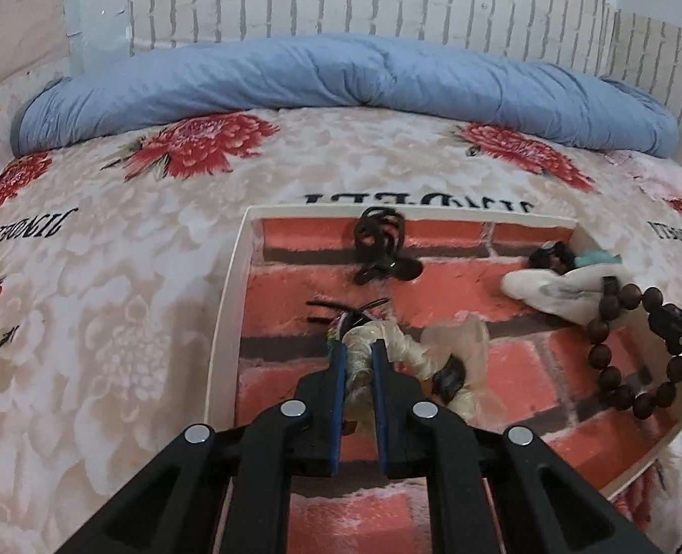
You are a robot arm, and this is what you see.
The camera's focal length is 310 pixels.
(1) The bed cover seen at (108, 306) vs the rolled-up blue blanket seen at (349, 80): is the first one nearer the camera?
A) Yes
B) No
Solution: A
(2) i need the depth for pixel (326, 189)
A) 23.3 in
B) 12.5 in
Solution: B
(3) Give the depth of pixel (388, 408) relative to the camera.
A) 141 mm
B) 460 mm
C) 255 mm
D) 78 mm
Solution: D
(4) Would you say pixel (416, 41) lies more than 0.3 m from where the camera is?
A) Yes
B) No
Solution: A
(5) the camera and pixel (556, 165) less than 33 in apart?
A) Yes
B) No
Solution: A
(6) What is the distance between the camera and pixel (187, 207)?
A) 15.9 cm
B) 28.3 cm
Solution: B
